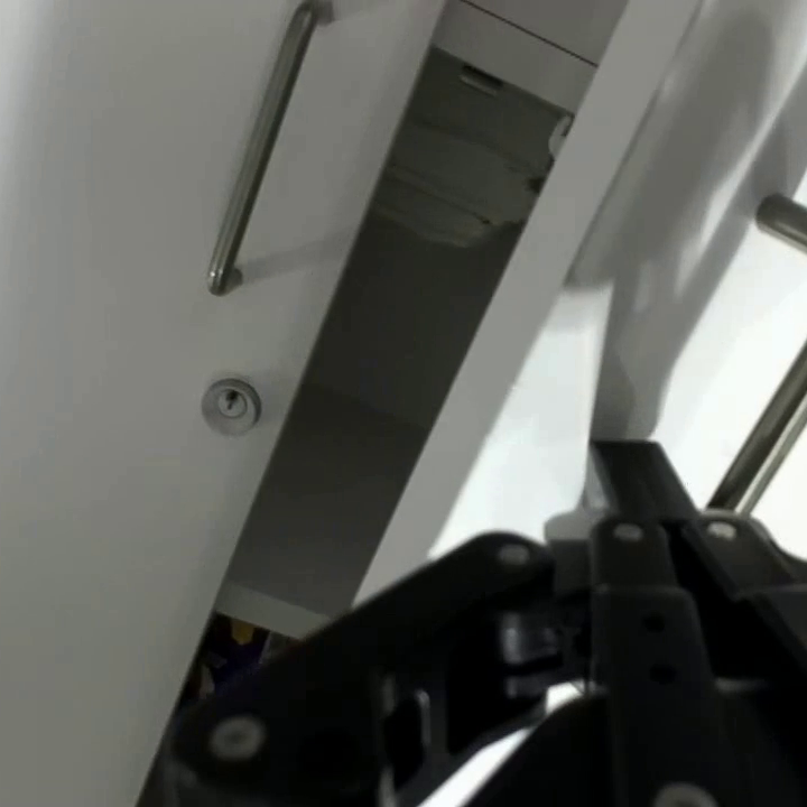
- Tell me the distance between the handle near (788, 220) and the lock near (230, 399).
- ~9.0 inches
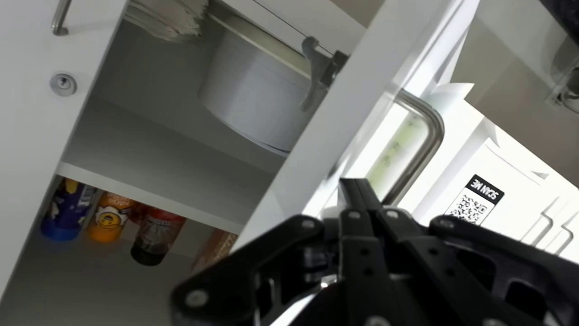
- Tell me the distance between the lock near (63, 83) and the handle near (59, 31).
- ~2.0 inches
